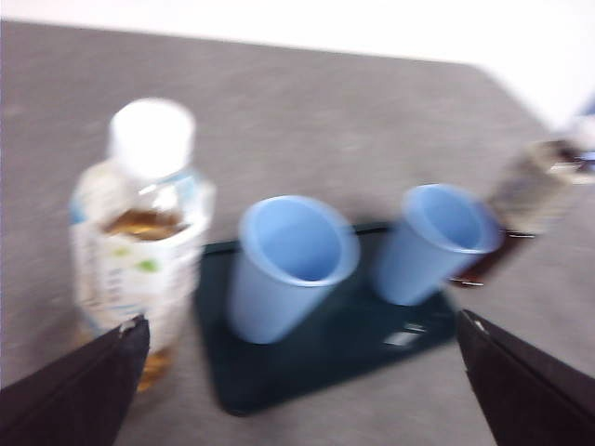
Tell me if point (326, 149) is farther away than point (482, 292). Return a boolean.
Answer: True
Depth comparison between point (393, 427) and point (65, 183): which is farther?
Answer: It would be point (65, 183).
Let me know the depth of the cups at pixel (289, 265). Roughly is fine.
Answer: 14 inches, roughly.
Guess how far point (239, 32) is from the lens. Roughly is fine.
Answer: Maybe 29 inches.
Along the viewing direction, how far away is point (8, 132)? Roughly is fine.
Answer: 17 inches, roughly.
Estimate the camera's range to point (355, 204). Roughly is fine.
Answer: 22 inches, roughly.
